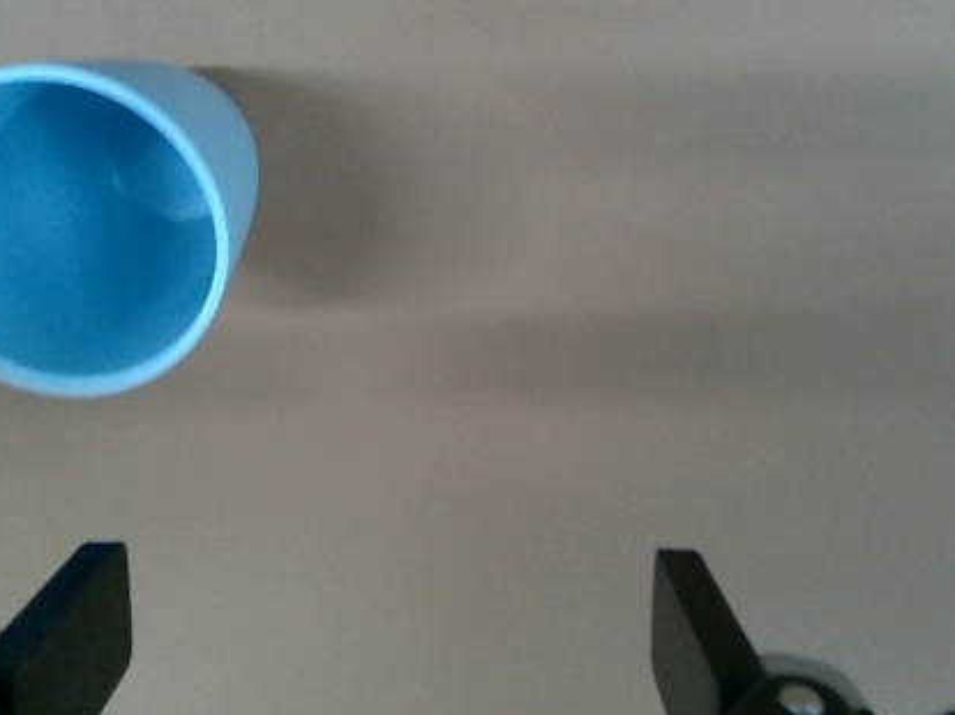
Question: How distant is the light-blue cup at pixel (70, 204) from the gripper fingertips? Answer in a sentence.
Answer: Distance from the claw tips to the light-blue cup at pixel (70, 204) is estimated at 172 millimeters.

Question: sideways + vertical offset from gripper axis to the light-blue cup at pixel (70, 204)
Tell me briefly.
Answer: Move the gripper 108 millimeters left and 59 millimeters up.

